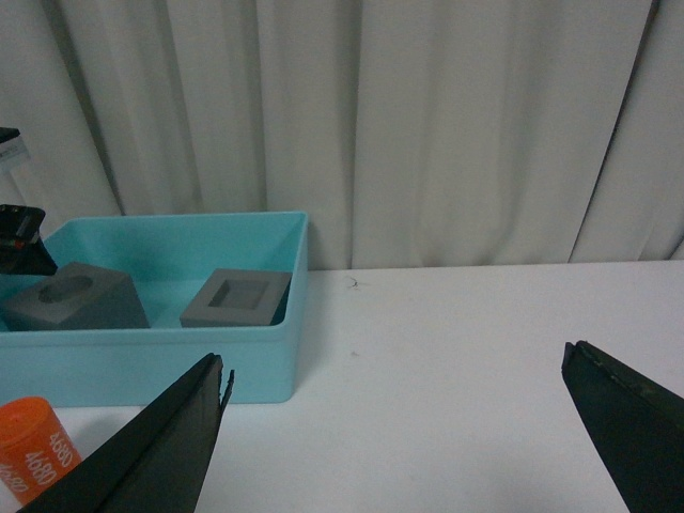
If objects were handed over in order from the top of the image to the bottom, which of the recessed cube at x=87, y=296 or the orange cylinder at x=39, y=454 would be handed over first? The recessed cube
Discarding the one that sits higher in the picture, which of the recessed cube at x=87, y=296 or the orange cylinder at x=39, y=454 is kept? The orange cylinder
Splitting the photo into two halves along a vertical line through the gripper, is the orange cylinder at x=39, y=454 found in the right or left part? Left
